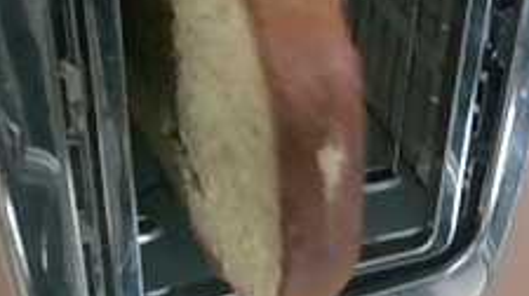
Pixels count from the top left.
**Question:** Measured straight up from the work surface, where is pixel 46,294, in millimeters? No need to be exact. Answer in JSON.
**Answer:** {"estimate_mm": 181}

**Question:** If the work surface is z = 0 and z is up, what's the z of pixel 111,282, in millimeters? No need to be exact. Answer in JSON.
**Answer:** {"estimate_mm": 182}

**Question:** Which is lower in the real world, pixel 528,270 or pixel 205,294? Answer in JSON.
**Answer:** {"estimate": "pixel 528,270"}

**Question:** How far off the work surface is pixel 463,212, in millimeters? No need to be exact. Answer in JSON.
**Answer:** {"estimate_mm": 178}

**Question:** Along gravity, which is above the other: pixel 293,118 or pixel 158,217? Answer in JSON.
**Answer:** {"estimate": "pixel 293,118"}

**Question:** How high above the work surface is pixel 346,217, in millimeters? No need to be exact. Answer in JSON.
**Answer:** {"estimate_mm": 229}

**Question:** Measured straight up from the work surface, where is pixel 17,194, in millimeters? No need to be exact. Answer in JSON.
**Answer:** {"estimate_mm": 180}

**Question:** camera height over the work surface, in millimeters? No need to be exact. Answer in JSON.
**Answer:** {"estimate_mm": 363}

